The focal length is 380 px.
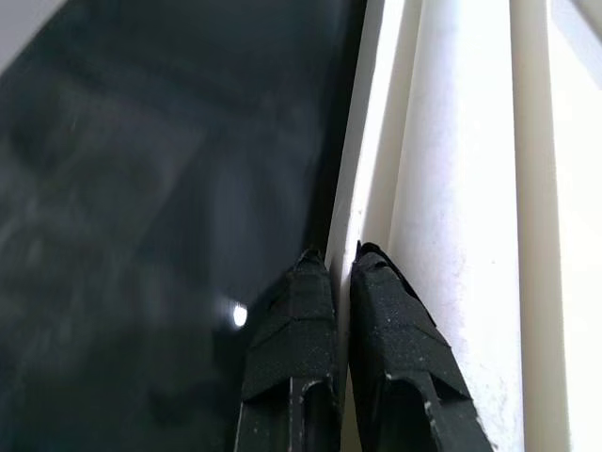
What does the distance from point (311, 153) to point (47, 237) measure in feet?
0.30

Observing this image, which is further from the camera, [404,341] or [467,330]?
[467,330]

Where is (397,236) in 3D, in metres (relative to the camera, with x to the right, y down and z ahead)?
(0.027, 0.004, 0.107)

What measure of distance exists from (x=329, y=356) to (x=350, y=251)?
0.03m

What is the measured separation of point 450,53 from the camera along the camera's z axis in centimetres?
13.3

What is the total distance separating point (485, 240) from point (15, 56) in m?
0.16

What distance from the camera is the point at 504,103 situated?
12.8cm

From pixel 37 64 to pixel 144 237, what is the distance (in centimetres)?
6.9

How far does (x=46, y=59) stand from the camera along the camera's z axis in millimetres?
126

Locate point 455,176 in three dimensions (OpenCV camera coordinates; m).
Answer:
(0.045, -0.014, 0.111)

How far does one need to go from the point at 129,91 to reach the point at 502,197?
129 millimetres

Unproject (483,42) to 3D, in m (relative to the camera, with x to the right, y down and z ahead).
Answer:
(0.065, -0.065, 0.136)

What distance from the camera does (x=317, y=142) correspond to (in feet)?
0.49

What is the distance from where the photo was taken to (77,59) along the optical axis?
0.13m

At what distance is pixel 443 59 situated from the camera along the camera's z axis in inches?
5.21

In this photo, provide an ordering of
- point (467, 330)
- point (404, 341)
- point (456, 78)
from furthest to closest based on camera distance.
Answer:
point (456, 78) → point (467, 330) → point (404, 341)

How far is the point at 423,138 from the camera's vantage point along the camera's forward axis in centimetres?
11.9

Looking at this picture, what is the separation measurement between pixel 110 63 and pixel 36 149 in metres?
0.04

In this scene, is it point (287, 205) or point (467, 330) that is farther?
point (287, 205)

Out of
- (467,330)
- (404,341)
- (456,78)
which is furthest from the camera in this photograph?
(456,78)

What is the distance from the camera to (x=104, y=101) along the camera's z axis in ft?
0.43

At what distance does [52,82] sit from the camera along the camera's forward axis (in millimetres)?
125
